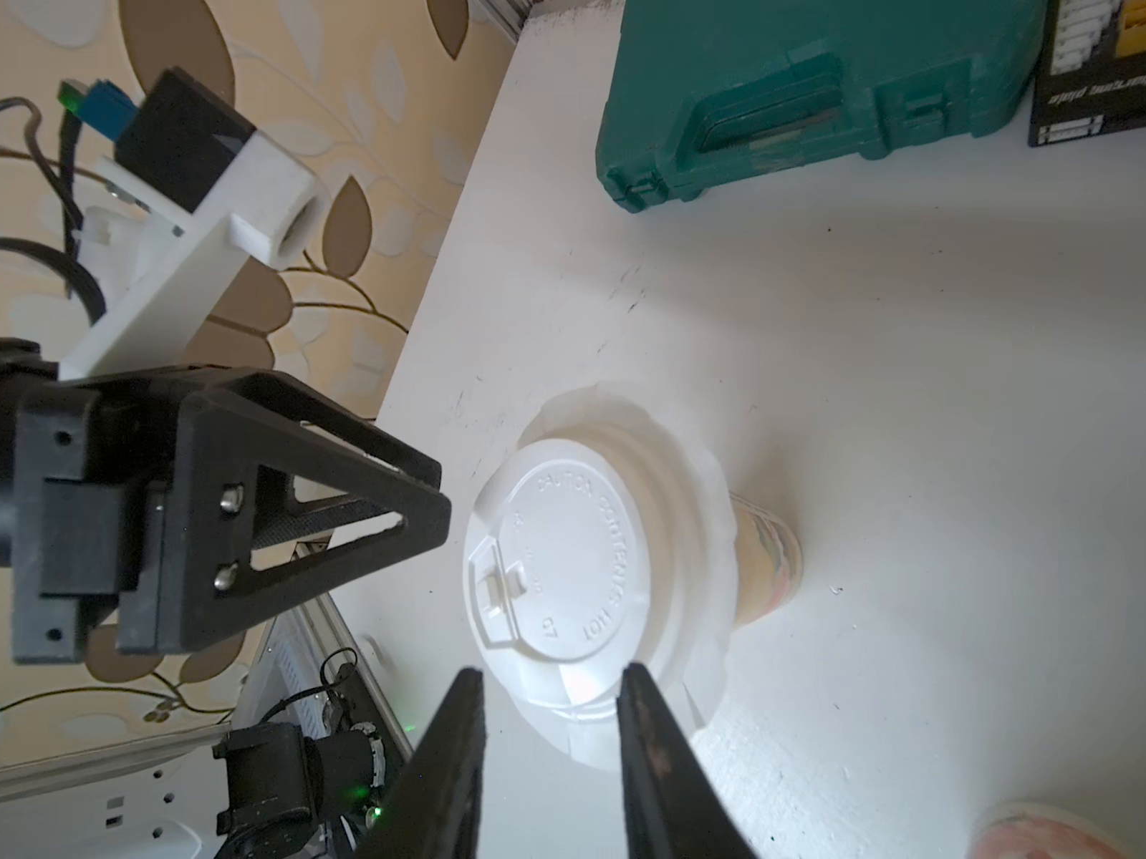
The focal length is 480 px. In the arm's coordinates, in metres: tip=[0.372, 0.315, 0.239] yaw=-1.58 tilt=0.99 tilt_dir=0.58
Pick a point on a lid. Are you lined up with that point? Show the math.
Lid: pixel (556, 559)
Where the gripper would land, going straight down: (694, 658)
Error right in the image ≈ -0.047 m
Error up in the image ≈ 0.028 m
Image right, in the arm's axes = (cos(yaw), sin(yaw)) = (cos(-1.58), sin(-1.58)) = (-0.009, -1.000)
Image up, in the arm's axes = (-sin(yaw), cos(yaw)) = (1.000, -0.009)
Move = error right × image right + error up × image up = -0.047 × (-0.009, -1.000) + 0.028 × (1.000, -0.009) = (0.028, 0.047) m
Target = tip + move = (0.372, 0.315) + (0.028, 0.047) = (0.400, 0.362) m
Distance to move = √(0.028² + 0.047²) = 0.055 m
Lined up (within 0.02 m)? 0.055 ≥ 0.02, so no
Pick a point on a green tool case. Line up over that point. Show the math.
Green tool case: pixel (753, 87)
Where the gripper would land, going straight down: (694, 658)
Error right in the image ≈ 0.018 m
Error up in the image ≈ 0.300 m
Image right, in the arm's axes = (cos(yaw), sin(yaw)) = (cos(-1.58), sin(-1.58)) = (-0.009, -1.000)
Image up, in the arm's axes = (-sin(yaw), cos(yaw)) = (1.000, -0.009)
Move = error right × image right + error up × image up = 0.018 × (-0.009, -1.000) + 0.300 × (1.000, -0.009) = (0.300, -0.021) m
Target = tip + move = (0.372, 0.315) + (0.300, -0.021) = (0.672, 0.294) m
Distance to move = √(0.300² + (-0.021)²) = 0.301 m
Lined up before the move (within 0.02 m)? 0.301 ≥ 0.02, so no
